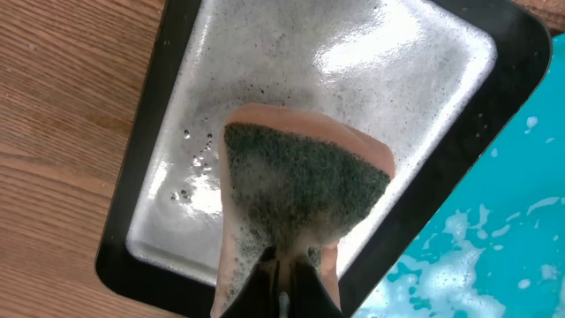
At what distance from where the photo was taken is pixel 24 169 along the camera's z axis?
0.723 ft

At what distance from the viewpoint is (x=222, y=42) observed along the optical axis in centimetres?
17.4

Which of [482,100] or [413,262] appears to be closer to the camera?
[482,100]

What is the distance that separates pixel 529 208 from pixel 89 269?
0.371 metres

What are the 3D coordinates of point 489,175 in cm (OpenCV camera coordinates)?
(15.0, 1.1, 20.7)

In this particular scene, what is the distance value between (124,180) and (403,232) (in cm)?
18.8

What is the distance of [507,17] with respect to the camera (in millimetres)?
145

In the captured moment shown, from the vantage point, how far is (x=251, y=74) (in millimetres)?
182

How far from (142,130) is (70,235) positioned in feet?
0.479

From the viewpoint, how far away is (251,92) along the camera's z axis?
0.610ft

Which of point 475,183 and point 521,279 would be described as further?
point 521,279

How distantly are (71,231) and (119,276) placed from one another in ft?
0.221

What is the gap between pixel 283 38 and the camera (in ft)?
0.569

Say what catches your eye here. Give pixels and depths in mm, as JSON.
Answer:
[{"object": "soapy sponge", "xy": [300, 191], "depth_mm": 92}]

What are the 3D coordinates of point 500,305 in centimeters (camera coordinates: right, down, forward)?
(19.4, 13.0, 25.3)

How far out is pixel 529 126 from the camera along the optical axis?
0.193 m

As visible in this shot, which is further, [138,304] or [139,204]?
[138,304]

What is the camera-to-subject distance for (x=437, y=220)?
0.223 metres
